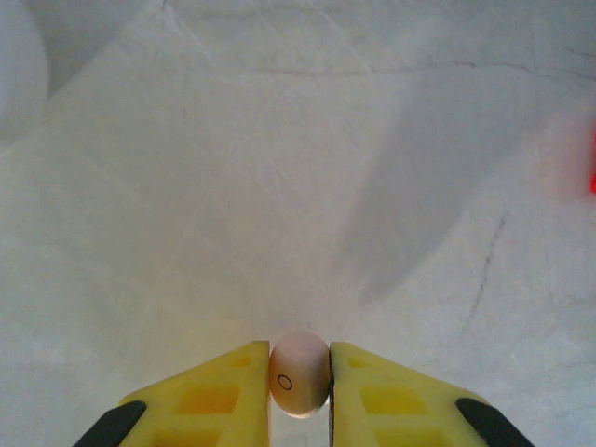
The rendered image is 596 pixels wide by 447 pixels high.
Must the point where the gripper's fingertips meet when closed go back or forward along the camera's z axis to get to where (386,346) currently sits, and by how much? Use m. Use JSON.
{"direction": "forward", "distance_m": 0.025}

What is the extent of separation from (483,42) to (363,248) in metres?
0.064

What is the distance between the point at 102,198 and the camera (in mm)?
79

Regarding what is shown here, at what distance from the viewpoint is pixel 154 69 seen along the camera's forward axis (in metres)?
0.075

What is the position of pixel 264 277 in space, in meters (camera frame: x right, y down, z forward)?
(-0.008, 0.014, 0.096)

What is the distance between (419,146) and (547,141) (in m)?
0.048

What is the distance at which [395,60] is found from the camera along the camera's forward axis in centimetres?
9.1

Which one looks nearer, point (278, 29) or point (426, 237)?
point (278, 29)

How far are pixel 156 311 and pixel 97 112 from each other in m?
0.047

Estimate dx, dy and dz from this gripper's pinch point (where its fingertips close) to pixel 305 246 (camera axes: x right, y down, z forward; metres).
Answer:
(0.002, -0.029, 0.005)

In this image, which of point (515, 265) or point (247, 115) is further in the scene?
point (515, 265)

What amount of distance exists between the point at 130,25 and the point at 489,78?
92 millimetres

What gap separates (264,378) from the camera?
0.072m

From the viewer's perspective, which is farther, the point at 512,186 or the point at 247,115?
the point at 512,186

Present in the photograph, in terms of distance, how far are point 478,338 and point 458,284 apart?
27mm

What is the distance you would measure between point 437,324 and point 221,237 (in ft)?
0.261

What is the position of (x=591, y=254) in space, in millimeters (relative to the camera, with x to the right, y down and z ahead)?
(114, 11, 138)

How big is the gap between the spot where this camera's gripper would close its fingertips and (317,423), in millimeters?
38

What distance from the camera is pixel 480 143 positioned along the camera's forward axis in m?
0.107

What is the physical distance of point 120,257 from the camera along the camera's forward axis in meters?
0.083

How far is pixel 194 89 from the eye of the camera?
0.078m

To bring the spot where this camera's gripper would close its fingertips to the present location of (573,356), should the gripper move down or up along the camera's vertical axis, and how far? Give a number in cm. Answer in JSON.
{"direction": "down", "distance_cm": 2.1}

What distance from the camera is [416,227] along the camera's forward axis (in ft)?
0.354

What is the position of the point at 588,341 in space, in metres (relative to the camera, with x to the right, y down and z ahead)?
(0.125, 0.049, 0.154)

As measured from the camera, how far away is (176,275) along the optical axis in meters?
0.089
